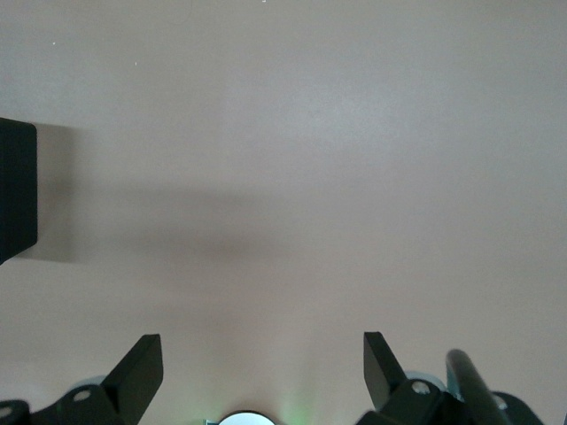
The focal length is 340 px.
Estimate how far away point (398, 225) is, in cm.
64.9
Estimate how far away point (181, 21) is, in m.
0.577
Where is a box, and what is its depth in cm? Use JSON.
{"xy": [16, 190], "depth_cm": 56.2}
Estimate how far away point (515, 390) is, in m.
0.720
